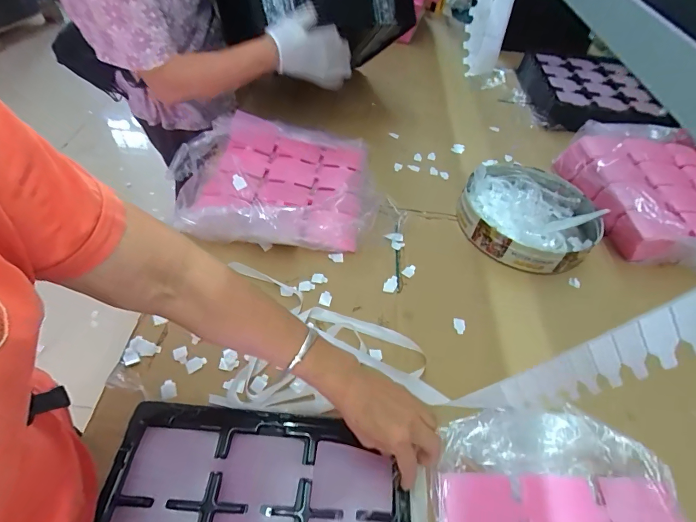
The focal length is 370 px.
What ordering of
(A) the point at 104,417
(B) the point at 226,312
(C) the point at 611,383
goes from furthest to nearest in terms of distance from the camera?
(A) the point at 104,417 → (B) the point at 226,312 → (C) the point at 611,383

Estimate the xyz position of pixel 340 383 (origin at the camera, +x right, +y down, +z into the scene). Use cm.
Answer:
(-0.8, 12.6, 38.4)

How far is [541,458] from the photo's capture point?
467mm

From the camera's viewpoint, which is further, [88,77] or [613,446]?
[88,77]

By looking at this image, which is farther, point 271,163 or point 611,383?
point 271,163

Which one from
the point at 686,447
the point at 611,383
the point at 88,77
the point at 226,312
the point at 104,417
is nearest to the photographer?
the point at 611,383

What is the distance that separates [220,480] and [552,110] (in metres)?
1.191

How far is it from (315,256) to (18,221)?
0.472 metres

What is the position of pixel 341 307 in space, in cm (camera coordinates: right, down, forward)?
(-1.0, 7.5, 60.9)

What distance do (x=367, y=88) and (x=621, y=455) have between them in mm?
1013

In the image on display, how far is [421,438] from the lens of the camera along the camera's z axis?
0.418m

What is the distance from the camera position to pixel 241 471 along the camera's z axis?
43.2 centimetres

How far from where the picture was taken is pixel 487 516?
43.5 centimetres

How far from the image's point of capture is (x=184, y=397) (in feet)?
1.613

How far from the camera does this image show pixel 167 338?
54.1 centimetres

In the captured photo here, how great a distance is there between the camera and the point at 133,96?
94.2cm

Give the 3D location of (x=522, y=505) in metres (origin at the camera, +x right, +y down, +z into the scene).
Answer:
(0.208, 0.293, 0.447)

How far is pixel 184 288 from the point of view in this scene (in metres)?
0.329

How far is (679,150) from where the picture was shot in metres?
0.887

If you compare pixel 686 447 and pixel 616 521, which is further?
pixel 686 447

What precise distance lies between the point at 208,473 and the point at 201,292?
239mm

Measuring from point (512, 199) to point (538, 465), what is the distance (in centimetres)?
50.5

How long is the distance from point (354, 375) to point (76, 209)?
11.31 inches
